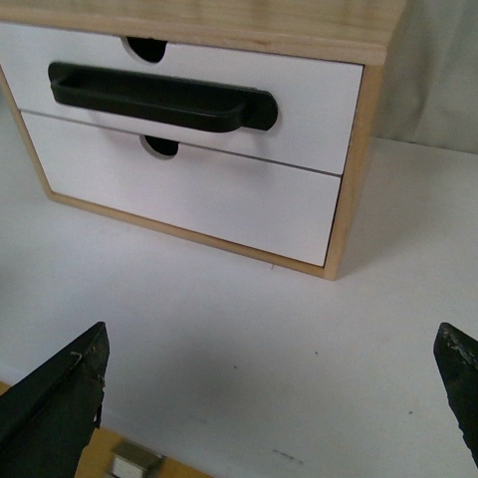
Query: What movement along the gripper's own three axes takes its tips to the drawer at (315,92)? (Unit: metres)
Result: right by 0.046 m, up by 0.026 m, forward by 0.200 m
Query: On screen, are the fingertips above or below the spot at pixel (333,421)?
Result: above
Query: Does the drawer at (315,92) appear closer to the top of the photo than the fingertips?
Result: yes
